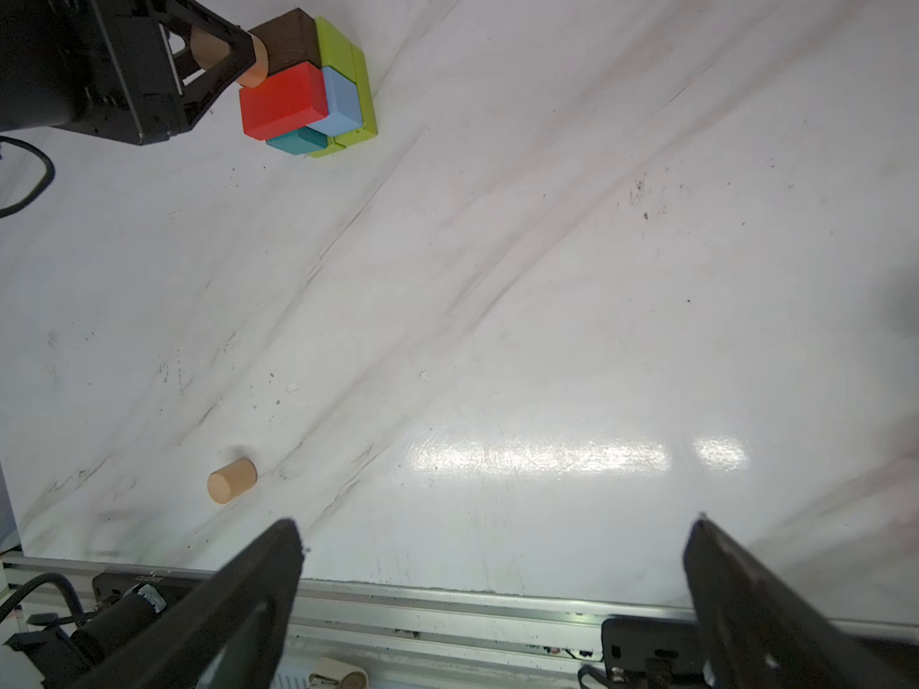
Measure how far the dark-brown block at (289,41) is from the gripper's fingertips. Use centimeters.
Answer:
30.2 cm.
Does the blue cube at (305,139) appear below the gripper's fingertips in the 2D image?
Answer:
No.
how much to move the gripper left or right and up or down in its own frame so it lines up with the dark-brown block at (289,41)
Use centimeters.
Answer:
12.8 cm left, then 12.2 cm up.
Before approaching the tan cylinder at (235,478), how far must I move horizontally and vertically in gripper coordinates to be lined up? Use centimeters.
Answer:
23.8 cm left, then 20.7 cm down.
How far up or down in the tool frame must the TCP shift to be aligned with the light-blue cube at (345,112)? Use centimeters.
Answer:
8.3 cm up.
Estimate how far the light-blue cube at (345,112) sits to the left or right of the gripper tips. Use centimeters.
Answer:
9.9 cm left.
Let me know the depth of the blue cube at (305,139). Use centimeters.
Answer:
29.0 cm.
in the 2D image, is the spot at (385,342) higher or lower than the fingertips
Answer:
Higher.
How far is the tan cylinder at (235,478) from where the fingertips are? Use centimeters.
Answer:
37.9 cm.
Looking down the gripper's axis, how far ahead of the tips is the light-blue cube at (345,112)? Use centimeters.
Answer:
24.9 cm.
